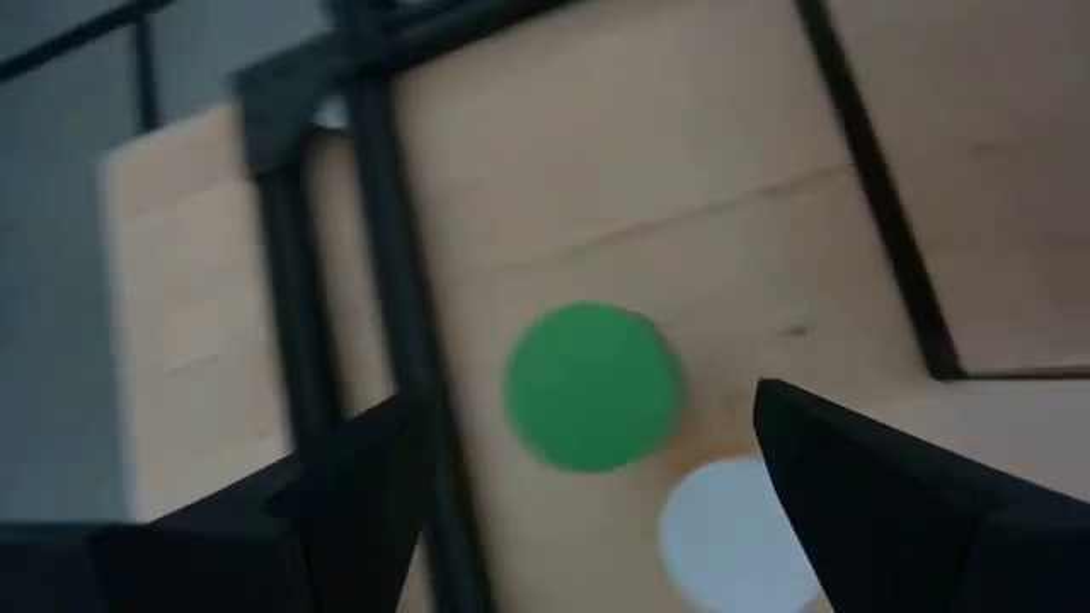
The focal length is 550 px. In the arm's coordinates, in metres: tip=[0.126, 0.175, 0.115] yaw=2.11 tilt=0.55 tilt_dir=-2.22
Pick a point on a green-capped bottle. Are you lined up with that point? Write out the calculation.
Green-capped bottle: at (595, 387)
Spot straight below the gripper: (619, 406)
Error right in the picture: about -0.006 m
Error up in the picture: about 0.005 m
Picture right, in the arm's axes = (cos(yaw), sin(yaw)) = (cos(2.11), sin(2.11)) = (-0.513, 0.858)
Picture up, in the arm's axes = (-sin(yaw), cos(yaw)) = (-0.858, -0.513)
Move = error right * picture right + error up * picture up = -0.006 * (-0.513, 0.858) + 0.005 * (-0.858, -0.513) = (-0.001, -0.008) m
Goal = tip + move = (0.126, 0.175) + (-0.001, -0.008) = (0.125, 0.167) m
Length of the move = sqrt((-0.001)^2 + (-0.008)^2) = 0.008 m
Lined up (within 0.02 m)? 0.008 < 0.02, so yes
